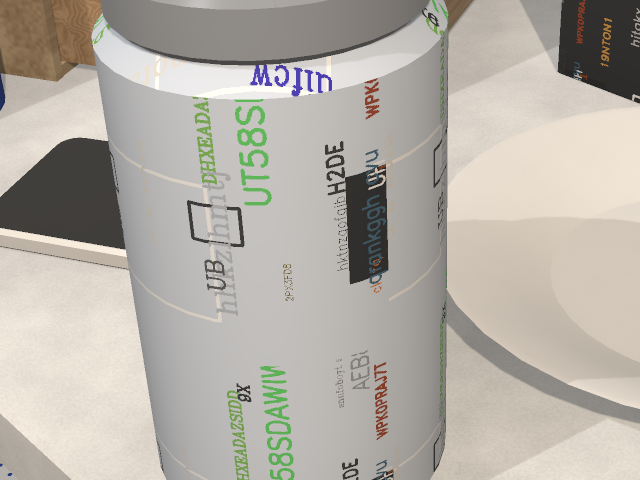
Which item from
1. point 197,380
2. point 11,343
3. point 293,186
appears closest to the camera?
point 293,186

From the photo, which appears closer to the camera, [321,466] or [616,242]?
[321,466]

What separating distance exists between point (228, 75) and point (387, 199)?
0.046m

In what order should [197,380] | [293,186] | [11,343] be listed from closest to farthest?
[293,186]
[197,380]
[11,343]

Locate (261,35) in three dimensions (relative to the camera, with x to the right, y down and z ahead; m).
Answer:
(-0.012, -0.040, 0.249)

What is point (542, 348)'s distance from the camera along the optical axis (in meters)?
0.364

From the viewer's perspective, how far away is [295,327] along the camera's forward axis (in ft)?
0.933

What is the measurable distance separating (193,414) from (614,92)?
29.0 centimetres

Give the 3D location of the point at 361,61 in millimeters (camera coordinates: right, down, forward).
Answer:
(9, -37, 258)

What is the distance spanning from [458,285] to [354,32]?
148 mm

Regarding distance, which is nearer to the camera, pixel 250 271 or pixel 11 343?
pixel 250 271

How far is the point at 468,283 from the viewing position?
390 millimetres

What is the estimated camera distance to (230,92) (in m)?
0.254

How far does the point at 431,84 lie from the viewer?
0.274m

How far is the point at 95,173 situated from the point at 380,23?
244 mm

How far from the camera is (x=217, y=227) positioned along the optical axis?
0.892ft

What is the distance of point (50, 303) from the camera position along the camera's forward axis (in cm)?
42.4

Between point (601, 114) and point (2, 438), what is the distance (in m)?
0.246

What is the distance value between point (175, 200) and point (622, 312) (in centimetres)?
18.0

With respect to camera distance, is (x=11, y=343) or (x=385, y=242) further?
(x=11, y=343)

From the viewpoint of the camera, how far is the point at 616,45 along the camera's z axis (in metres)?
0.519

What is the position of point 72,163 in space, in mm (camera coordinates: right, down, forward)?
(-96, -30, 488)

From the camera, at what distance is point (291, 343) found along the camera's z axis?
0.941 ft
